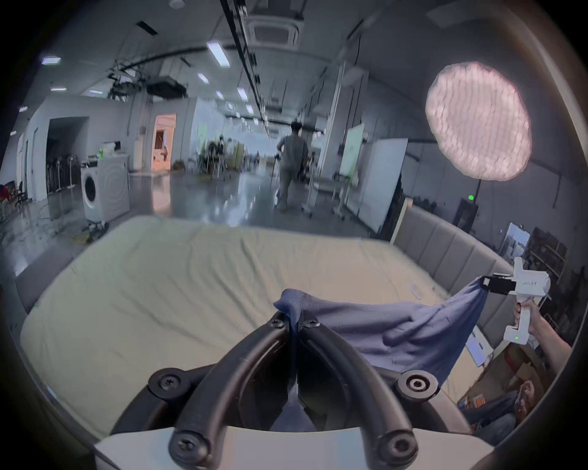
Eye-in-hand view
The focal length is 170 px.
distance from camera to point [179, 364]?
The distance between the lens and point [179, 364] is 283 millimeters.

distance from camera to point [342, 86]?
The distance between the lens and point [342, 86] is 4537 millimeters.

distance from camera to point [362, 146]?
The distance between the lens and point [362, 146] is 3791 millimeters.

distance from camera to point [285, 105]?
The distance between the lens and point [285, 105] is 6124 millimeters.

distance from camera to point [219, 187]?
The distance between the lens and point [219, 187] is 4121 millimeters.

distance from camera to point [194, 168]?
The distance between the lens and point [194, 168] is 5378 millimeters.

